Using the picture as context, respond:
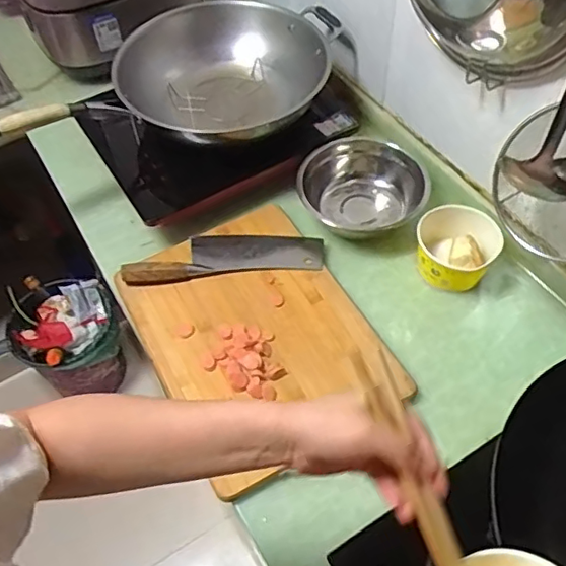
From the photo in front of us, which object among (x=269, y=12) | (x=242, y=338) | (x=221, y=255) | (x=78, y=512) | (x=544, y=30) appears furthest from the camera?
(x=78, y=512)

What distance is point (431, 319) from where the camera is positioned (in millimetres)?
825

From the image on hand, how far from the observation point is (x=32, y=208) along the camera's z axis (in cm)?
156.8

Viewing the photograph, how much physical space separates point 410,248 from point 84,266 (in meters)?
1.093

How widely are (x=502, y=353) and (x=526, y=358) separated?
0.099ft

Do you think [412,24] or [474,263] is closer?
[474,263]

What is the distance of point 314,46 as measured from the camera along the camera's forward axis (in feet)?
3.237

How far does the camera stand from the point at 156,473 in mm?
434

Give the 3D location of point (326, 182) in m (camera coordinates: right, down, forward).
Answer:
(0.068, -0.160, 0.942)

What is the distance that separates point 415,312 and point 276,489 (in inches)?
12.11

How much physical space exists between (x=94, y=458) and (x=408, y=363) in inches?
18.51

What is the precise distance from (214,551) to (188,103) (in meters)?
1.044

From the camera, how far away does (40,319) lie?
1.535 metres

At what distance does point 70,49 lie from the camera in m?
1.126

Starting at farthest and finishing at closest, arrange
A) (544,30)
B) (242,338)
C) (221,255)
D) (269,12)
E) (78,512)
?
1. (78,512)
2. (269,12)
3. (221,255)
4. (242,338)
5. (544,30)

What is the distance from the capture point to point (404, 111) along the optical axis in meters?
1.063

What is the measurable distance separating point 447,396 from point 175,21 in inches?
29.76

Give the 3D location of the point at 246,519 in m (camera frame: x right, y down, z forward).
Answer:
(-0.042, 0.276, 0.692)

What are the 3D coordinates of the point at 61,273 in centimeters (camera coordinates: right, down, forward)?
(-63.1, -2.7, 169.3)

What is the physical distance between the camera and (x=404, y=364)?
2.601 ft

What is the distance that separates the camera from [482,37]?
2.482 feet

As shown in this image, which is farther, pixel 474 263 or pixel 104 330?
pixel 104 330

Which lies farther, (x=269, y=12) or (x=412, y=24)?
(x=269, y=12)
